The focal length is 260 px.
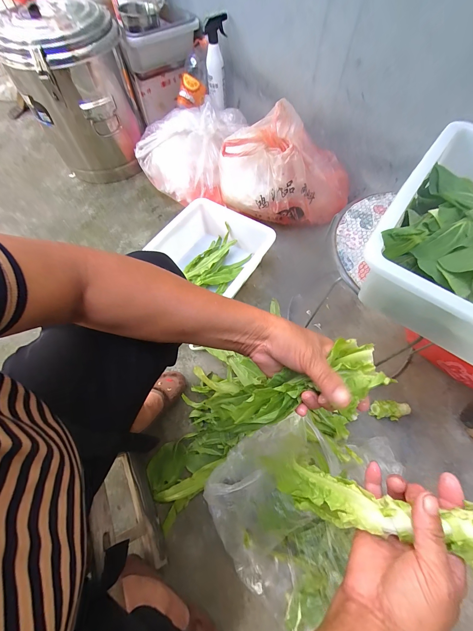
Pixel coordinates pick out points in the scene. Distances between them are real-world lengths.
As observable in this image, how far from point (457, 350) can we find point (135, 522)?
2.157 feet

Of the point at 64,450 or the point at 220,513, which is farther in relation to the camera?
the point at 220,513

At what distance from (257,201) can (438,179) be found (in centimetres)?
45.8

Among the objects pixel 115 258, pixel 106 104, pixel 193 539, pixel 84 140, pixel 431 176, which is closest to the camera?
pixel 115 258

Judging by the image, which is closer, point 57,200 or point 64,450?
point 64,450

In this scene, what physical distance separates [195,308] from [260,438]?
313 mm

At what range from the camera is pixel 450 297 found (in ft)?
0.953

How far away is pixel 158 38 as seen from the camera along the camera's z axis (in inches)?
29.14

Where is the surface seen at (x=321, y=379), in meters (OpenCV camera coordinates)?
(0.080, 0.061, 0.250)

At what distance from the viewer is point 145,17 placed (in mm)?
686

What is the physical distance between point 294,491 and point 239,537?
0.768ft

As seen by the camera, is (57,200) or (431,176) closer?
(431,176)

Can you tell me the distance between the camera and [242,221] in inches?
29.65

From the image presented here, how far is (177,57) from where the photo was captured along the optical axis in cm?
82.7

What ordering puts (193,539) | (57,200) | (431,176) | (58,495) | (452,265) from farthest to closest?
(57,200)
(193,539)
(431,176)
(452,265)
(58,495)

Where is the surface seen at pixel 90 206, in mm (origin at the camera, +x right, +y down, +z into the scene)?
(-509, -379, 916)

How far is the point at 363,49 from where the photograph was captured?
2.154ft

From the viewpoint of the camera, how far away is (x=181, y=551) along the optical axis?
530mm

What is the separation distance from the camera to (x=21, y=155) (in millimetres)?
1103

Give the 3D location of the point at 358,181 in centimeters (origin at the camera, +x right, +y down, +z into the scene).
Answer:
(38.3, -41.8, 82.2)

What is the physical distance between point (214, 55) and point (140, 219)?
539 mm

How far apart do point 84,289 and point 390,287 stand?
1.198 ft

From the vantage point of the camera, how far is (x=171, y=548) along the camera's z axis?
0.531 m
